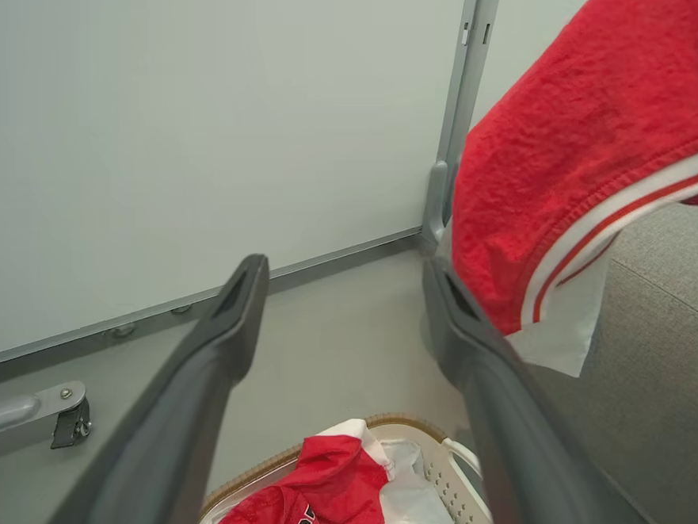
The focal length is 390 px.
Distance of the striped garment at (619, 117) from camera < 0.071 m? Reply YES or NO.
NO

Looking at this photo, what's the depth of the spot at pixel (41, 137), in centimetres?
Close to 43.9 cm.

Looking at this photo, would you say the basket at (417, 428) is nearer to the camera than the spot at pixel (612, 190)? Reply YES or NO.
NO

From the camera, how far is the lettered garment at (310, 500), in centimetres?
About 37.2 cm from the camera.

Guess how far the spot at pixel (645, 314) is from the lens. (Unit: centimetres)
The camera is 37.5 cm from the spot at pixel (645, 314).

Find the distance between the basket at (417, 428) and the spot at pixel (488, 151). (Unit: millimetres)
roughly 337 mm

